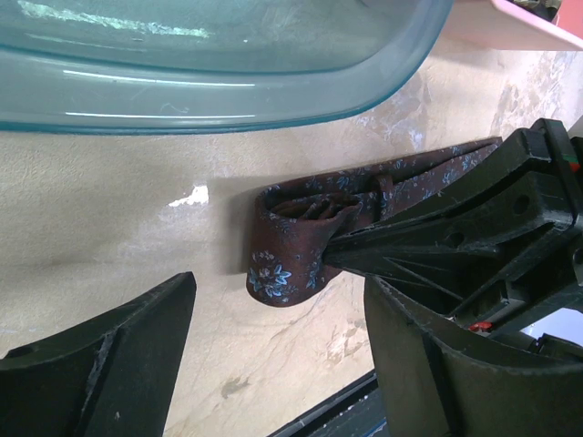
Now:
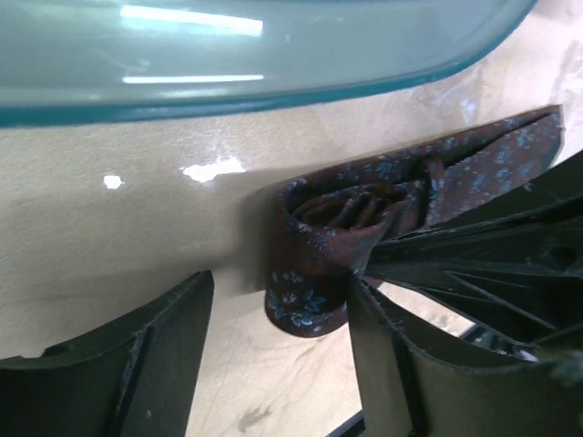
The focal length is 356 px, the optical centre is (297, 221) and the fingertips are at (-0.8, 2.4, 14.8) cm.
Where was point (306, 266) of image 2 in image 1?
[275, 246]
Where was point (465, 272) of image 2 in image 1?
[399, 258]
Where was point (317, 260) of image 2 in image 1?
[283, 241]
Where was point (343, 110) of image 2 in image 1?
[309, 135]
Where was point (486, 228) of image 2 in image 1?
[412, 223]
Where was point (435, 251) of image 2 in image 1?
[376, 241]
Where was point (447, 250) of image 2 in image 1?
[385, 240]
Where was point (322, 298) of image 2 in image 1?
[289, 272]
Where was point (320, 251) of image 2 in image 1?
[285, 234]
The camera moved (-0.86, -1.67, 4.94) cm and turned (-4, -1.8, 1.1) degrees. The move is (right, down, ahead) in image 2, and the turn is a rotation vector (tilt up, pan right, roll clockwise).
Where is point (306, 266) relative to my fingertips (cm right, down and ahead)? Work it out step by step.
Same point in image 1: (275, 246)
Lens distortion: small
With the camera's turn undone = (275, 246) rotated by (4, 1.8, -1.1) degrees = (286, 221)
Shift in y = 221 - 266 = -45 px
Pixels from centre = 221 - 221 = 0 px
Depth = (focal length × move down - pixels from centre × move ahead) / shift = (356 × (-1.67) - 0 × 4.94) / (-45) = (-594.52 - 0) / (-45) = -594.52 / (-45) = 13.2 cm
Right of the camera = (x - centre x) × depth / focal length = (306 - 297) × 13.2 / 356 = 0.3 cm
Down from the camera = (y - centre y) × depth / focal length = (266 - 221) × 13.2 / 356 = 1.7 cm
From the fingertips = (right, down, depth) - fingertips = (0.3, 1.7, 13.2) - (-0.8, 2.4, 14.8) = (1.1, -0.7, -1.6) cm
Between the fingers? maybe
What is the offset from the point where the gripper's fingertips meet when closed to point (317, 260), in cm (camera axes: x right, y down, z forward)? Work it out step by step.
Same point in image 1: (283, 241)
Lens distortion: small
With the camera's turn undone = (283, 241) rotated by (4, 1.8, -1.1) degrees = (294, 216)
Shift in y = 216 - 260 = -44 px
Pixels from centre = 216 - 221 = -5 px
Depth = (focal length × move down - pixels from centre × move ahead) / shift = (356 × (-1.67) - (-5) × 4.94) / (-44) = (-594.52 - (-24.7)) / (-44) = -569.82 / (-44) = 13.0 cm
Right of the camera = (x - centre x) × depth / focal length = (317 - 297) × 13.0 / 356 = 0.7 cm
Down from the camera = (y - centre y) × depth / focal length = (260 - 221) × 13.0 / 356 = 1.4 cm
From the fingertips = (right, down, depth) - fingertips = (0.7, 1.4, 13.0) - (-0.8, 2.4, 14.8) = (1.5, -1.0, -1.8) cm
Between the fingers? no
